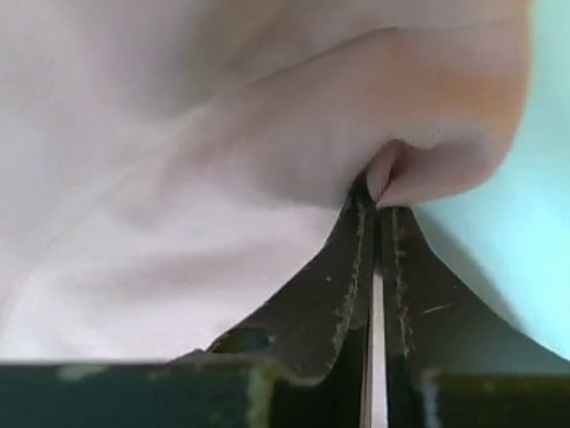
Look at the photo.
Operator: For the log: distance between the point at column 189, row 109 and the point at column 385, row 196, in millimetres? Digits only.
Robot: 47
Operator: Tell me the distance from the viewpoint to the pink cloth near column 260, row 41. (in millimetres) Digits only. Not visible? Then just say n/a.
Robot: 132
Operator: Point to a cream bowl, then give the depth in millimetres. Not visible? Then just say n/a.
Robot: n/a
